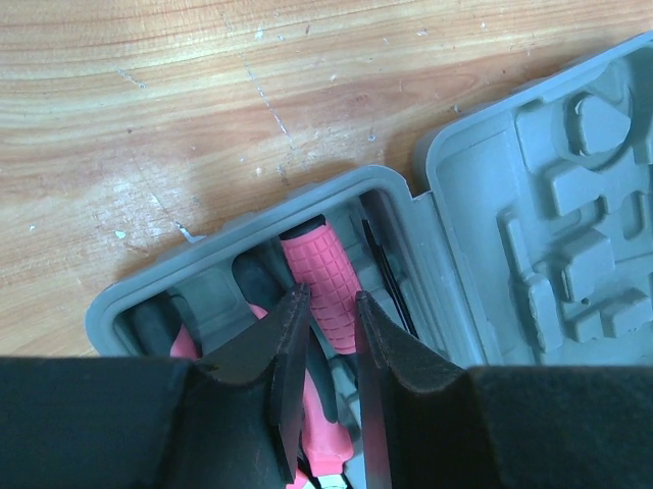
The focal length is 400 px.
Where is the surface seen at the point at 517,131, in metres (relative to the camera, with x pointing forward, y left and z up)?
(0.171, -0.080, 0.050)

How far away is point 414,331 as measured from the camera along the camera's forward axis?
171 millimetres

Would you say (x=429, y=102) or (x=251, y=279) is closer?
(x=251, y=279)

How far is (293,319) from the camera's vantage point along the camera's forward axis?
108mm

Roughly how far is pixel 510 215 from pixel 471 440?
0.164 m

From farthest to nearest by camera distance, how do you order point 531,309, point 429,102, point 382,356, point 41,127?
point 531,309 → point 429,102 → point 41,127 → point 382,356

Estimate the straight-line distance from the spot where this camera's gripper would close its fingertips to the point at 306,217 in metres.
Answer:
0.032

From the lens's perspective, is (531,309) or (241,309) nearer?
(241,309)

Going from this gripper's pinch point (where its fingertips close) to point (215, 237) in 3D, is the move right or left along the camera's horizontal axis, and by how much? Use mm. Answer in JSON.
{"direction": "left", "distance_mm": 38}

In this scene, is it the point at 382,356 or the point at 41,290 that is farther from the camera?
the point at 41,290

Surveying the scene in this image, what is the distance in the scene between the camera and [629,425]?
3.1 cm

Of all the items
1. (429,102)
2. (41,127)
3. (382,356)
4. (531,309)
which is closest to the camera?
(382,356)

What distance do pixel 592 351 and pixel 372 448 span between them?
0.630 ft

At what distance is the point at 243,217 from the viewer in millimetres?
156

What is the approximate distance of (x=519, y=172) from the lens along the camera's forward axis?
0.177m

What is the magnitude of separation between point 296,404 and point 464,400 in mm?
81

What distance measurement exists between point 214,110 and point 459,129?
91mm

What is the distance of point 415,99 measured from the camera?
0.533ft

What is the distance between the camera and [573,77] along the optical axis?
6.31 inches

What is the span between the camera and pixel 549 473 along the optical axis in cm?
2.9

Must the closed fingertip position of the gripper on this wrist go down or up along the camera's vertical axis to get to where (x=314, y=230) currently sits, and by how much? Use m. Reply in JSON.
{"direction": "up", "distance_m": 0.024}

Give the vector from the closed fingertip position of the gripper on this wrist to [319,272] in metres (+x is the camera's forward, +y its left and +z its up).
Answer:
(-0.008, 0.004, 0.010)

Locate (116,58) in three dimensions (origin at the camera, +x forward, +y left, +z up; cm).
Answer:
(13.3, 7.3, 6.4)

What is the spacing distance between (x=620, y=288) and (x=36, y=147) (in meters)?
0.264

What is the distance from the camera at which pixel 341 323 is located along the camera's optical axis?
149 millimetres

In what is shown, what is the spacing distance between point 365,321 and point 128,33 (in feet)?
0.402

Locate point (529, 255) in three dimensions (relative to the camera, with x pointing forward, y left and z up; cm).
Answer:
(18.7, -9.2, -0.3)
